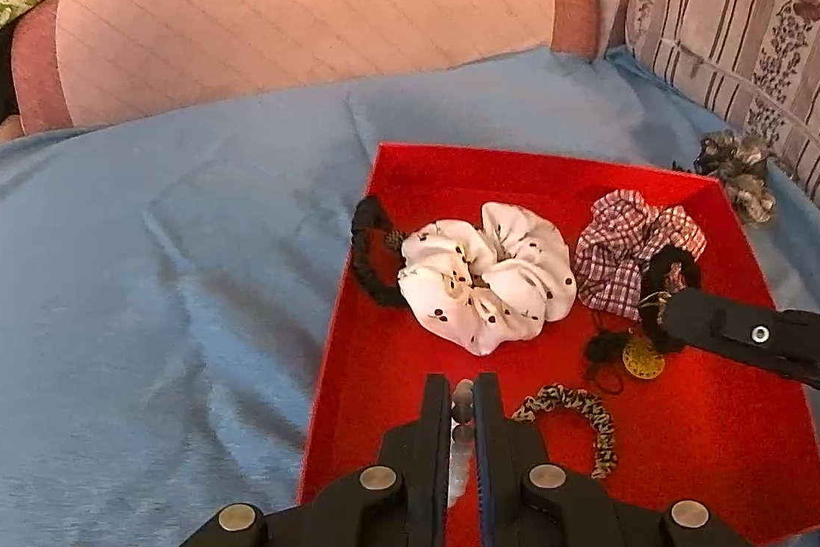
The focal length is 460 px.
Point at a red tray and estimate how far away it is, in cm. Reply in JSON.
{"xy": [723, 434], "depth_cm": 19.8}
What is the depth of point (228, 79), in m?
0.429
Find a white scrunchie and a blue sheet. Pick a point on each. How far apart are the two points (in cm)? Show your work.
White scrunchie: pixel (484, 290), depth ≈ 22.6 cm
Blue sheet: pixel (100, 316), depth ≈ 21.4 cm
Difference in the image plane ≈ 23.4 cm
Depth difference = 22.6 - 21.4 = 1.2 cm
Distance = √(difference in the image plane² + depth difference²) = √(23.4² + 1.2²) = 23.4 cm
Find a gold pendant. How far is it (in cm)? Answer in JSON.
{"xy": [645, 363], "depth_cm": 22.0}
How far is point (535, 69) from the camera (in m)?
0.529
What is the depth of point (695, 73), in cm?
50.0
